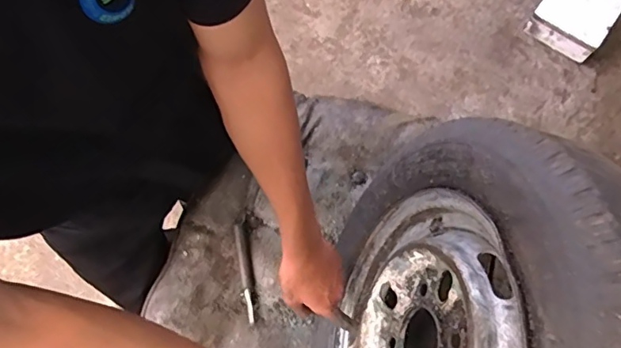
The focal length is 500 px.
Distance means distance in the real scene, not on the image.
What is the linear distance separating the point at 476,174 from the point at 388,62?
1.043m

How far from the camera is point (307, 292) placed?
0.600 meters

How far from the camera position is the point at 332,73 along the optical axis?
4.784 feet

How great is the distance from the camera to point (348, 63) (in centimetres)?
146.9

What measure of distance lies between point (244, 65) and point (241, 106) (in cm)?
4.4

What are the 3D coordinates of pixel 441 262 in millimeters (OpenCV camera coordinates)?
(139, 94, 530)

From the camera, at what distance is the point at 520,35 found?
148.9 centimetres

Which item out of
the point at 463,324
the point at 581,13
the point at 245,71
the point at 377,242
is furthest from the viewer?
the point at 581,13

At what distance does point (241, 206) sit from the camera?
32.24 inches

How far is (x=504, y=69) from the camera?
1.455 metres

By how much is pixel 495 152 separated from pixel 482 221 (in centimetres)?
6.9

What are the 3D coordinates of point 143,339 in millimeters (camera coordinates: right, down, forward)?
(-117, 116, 350)

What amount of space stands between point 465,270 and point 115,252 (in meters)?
0.440

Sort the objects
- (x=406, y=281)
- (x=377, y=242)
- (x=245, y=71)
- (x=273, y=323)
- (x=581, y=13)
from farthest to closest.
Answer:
(x=581, y=13), (x=273, y=323), (x=377, y=242), (x=406, y=281), (x=245, y=71)

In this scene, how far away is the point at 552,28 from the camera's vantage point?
1.448 meters

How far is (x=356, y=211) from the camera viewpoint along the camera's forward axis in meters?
0.711

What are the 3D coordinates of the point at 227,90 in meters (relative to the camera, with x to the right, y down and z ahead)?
(-0.075, -0.076, 0.456)

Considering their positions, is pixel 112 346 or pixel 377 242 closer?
pixel 112 346

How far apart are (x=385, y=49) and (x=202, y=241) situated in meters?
0.933

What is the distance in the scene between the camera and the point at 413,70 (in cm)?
146.6

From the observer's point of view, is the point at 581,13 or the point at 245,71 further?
the point at 581,13

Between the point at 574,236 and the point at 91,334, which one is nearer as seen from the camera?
the point at 91,334

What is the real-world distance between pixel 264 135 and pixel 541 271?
0.877ft
